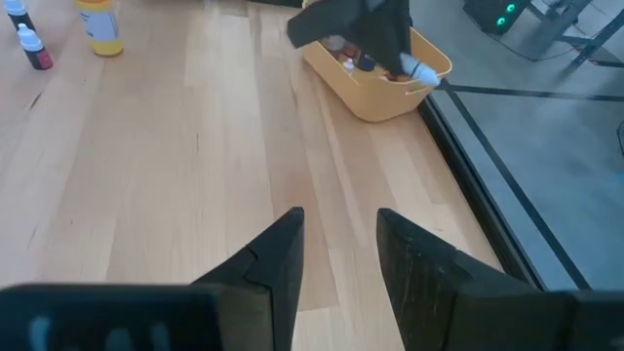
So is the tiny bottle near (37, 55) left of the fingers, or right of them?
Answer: Left
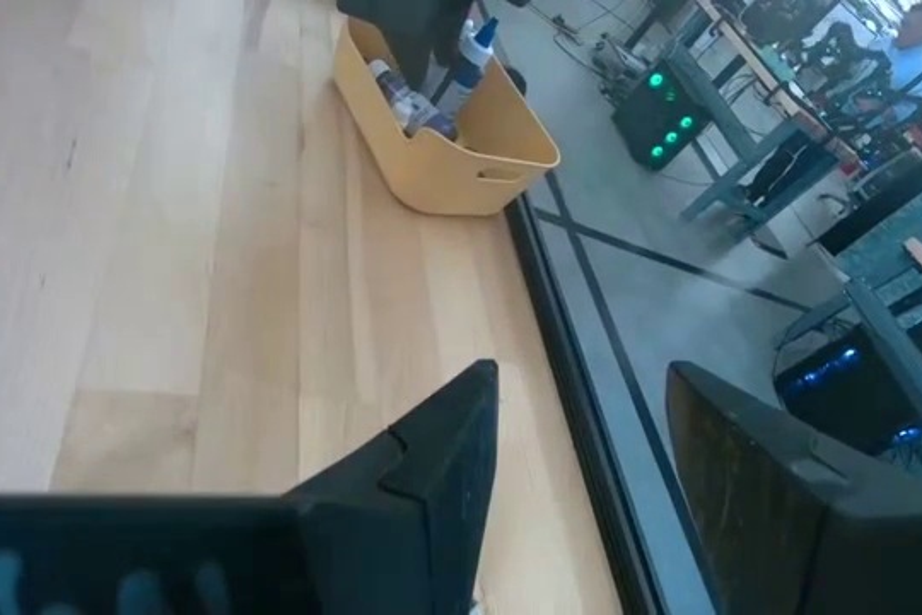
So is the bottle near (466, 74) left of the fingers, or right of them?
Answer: Left
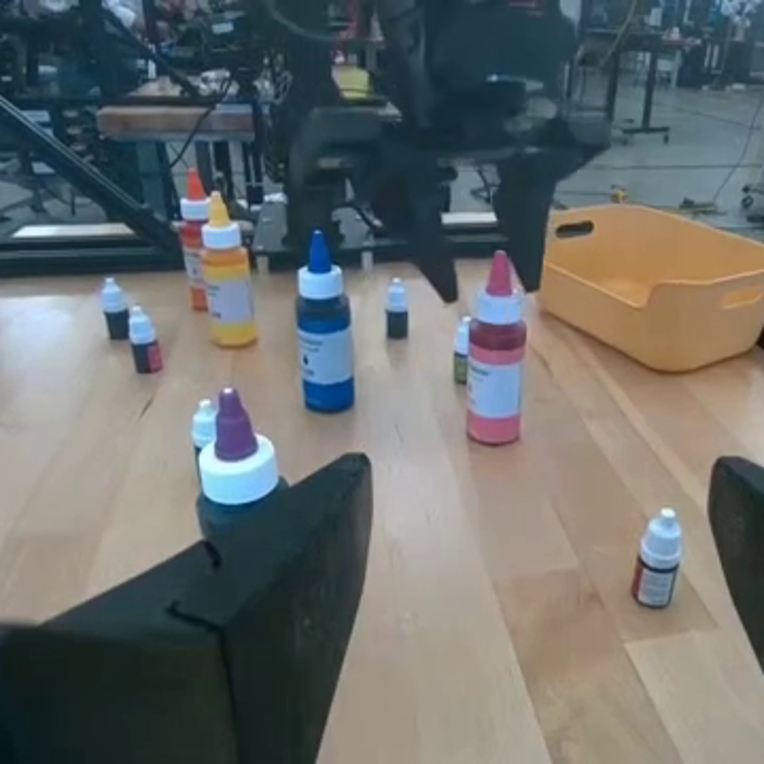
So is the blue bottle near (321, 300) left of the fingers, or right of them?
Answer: Left
